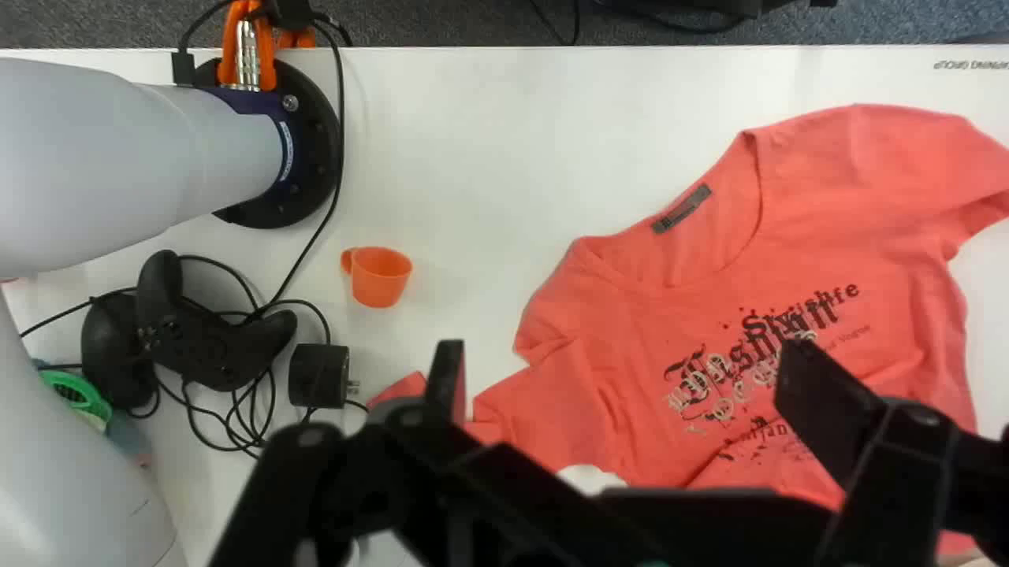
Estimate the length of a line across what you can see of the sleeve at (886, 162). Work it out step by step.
Physical size ≈ 12.0 cm
Opposite edges: (876, 236), (895, 106)
Size in the image = √((895 − 876)² + (236 − 106)²) = 131 px
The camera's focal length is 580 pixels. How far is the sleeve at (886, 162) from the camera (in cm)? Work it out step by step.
Distance = focal length × physical size / size in the image = 580 × 12.0 / 131 = 53.1 cm
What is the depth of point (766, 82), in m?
0.528
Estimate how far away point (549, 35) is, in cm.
118.9
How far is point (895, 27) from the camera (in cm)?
118.4
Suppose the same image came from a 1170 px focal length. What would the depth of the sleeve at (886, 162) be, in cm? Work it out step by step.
Distance = focal length × physical size / size in the image = 1170 × 12.0 / 131 = 107.2 cm
